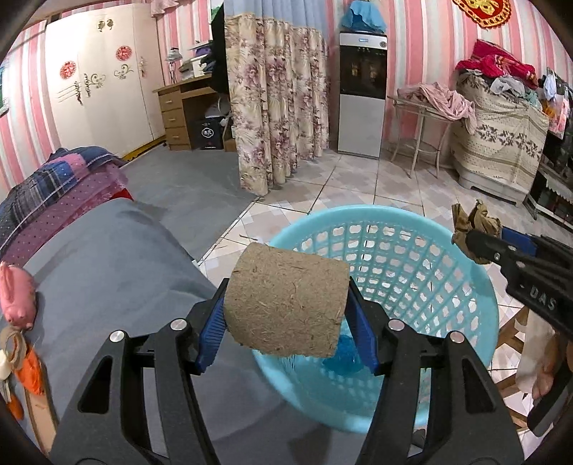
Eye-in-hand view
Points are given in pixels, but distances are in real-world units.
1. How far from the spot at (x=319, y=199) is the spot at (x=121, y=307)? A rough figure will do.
110 centimetres
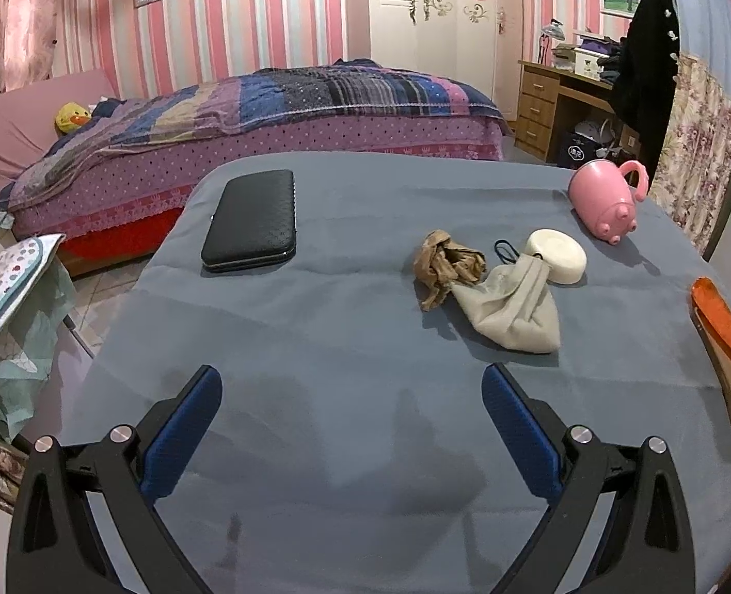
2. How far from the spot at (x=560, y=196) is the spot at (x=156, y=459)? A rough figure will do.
43 centimetres
